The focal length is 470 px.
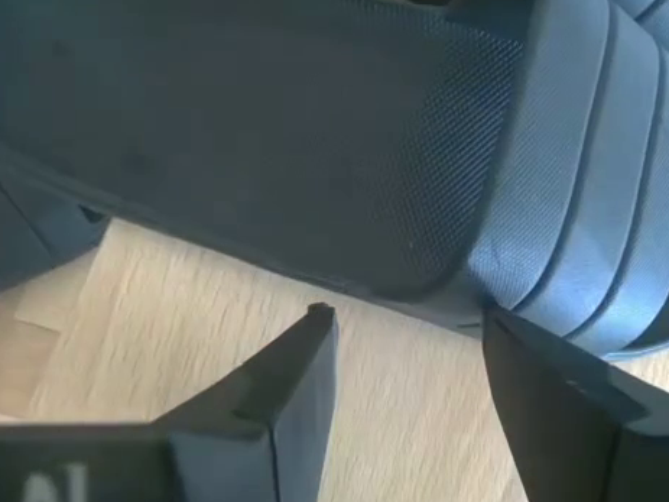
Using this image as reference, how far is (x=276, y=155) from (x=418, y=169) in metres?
0.033

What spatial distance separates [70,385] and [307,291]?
7.4cm

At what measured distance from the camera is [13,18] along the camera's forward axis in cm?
11.8

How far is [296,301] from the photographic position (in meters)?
0.152

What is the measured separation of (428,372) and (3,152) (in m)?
0.131

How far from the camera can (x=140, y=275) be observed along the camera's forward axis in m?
0.149

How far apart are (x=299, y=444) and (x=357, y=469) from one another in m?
0.082

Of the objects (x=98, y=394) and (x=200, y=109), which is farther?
(x=98, y=394)

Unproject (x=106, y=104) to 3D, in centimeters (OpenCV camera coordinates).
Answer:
(-5.4, -3.5, 11.6)

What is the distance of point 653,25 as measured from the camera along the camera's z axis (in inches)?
4.94

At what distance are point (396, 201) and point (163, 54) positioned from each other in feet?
0.216

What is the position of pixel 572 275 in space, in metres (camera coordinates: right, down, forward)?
(0.053, 0.005, 0.100)

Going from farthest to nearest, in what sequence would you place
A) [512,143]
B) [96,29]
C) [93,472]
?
[96,29] → [512,143] → [93,472]

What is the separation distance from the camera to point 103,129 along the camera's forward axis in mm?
116

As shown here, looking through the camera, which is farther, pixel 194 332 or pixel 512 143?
pixel 194 332

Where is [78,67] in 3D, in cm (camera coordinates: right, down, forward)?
(-6.1, -4.4, 11.7)

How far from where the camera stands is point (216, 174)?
114 mm

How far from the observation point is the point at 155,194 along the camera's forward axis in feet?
0.377

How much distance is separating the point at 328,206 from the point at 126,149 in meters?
0.050

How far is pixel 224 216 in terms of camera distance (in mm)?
114

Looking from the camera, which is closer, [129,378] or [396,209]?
[396,209]

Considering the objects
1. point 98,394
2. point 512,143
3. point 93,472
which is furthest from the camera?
point 98,394

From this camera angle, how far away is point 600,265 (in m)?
0.101
